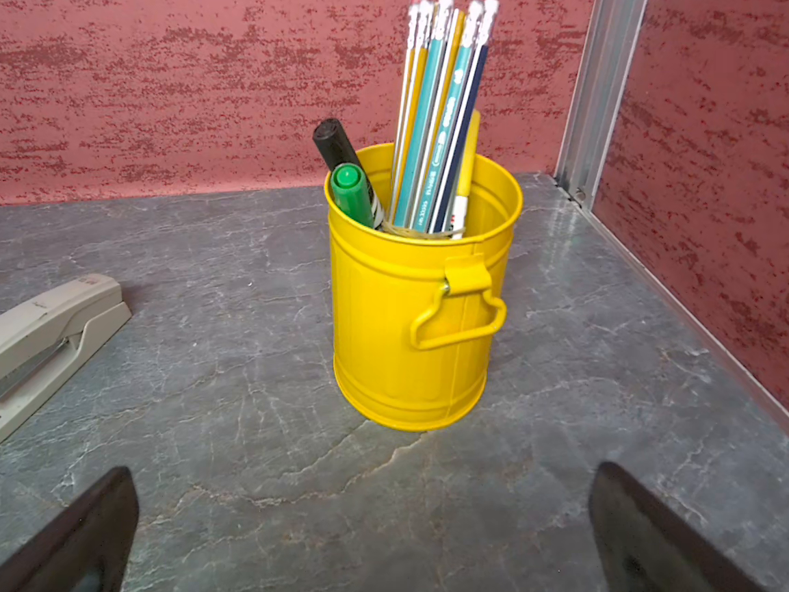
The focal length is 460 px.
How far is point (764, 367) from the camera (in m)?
0.325
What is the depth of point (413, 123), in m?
0.218
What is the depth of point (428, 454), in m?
0.234
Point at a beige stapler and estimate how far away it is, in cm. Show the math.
Position in the image: (18, 357)
Edge pixels: (4, 312), (57, 390)
Size in the image = √((57 − 4)² + (390 − 312)²) = 94 px
True size ≈ 5.0 cm
Depth = focal length × true size / size in the image = 460 × 5.0 / 94 = 24.5 cm
